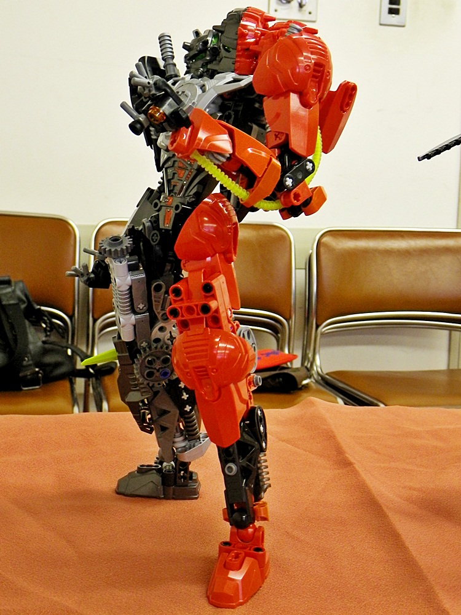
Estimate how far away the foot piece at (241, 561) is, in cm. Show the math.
Opposite edges: (253, 524), (231, 608)
Real size ≈ 4.2 cm
Size in pixels = √((253 - 231)² + (608 - 524)²) = 87 px
Focal length ≈ 740 px
Distance = focal length × real size / size in pixels = 740 × 4.2 / 87 = 35.7 cm
